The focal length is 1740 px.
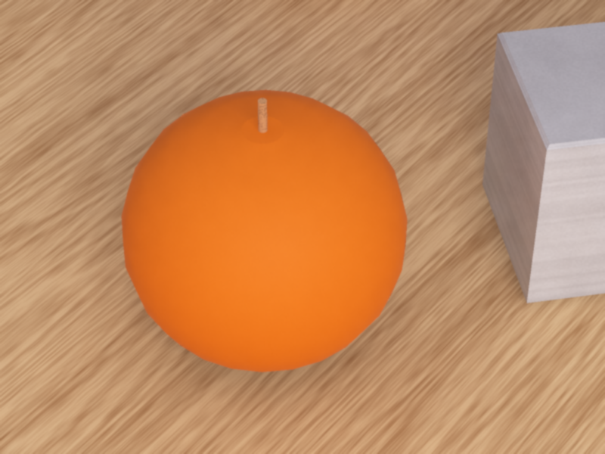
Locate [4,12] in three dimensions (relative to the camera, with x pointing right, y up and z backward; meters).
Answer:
(-0.110, 0.079, -0.643)

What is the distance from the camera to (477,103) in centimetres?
60.6

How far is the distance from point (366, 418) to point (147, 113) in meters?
0.16

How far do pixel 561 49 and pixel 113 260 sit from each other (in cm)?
15.4

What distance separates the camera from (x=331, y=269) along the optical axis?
0.47m

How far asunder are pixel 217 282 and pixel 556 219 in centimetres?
10.8

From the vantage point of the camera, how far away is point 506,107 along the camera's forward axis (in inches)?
20.87

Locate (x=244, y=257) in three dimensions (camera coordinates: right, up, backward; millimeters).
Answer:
(-15, -8, -463)

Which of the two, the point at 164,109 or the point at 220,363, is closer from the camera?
the point at 220,363

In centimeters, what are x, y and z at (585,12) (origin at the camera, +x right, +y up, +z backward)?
(10.5, 7.9, -64.4)

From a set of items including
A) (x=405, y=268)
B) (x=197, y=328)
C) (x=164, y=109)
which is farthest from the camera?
(x=164, y=109)

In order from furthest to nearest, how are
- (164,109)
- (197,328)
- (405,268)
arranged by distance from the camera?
(164,109), (405,268), (197,328)

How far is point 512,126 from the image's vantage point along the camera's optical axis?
1.725 feet

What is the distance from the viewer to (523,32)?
0.53 m

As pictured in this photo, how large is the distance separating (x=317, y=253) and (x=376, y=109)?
0.15 m

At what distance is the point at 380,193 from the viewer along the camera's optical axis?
48.0 centimetres

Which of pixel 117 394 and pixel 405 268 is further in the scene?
pixel 405 268

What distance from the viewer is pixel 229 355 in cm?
48.3

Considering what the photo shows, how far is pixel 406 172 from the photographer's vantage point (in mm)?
579

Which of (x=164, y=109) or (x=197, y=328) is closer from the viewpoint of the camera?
(x=197, y=328)

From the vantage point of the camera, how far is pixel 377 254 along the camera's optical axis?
0.48 meters

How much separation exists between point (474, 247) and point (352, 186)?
0.299ft

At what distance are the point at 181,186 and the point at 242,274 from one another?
0.03m
